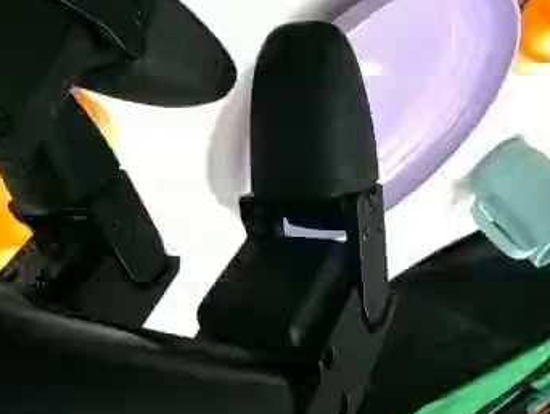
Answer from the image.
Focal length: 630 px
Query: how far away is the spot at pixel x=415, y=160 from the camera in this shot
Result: about 43.6 centimeters
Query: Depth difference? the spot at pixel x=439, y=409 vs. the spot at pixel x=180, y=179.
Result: about 62.7 centimeters
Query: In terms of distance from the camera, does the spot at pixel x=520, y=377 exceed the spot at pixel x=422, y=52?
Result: yes
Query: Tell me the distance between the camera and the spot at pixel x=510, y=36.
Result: about 36.7 centimeters
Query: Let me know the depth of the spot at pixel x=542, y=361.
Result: about 111.7 centimeters
